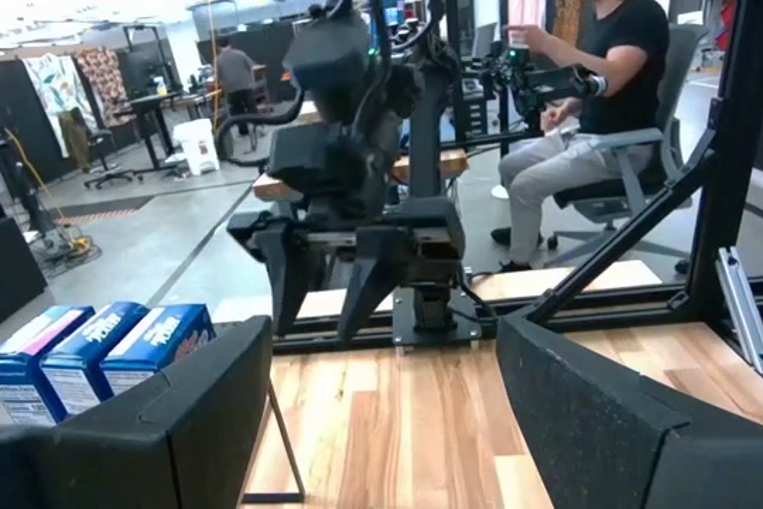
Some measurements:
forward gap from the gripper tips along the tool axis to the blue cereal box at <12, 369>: 17.0 cm
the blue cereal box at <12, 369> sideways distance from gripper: Left by 24.3 cm
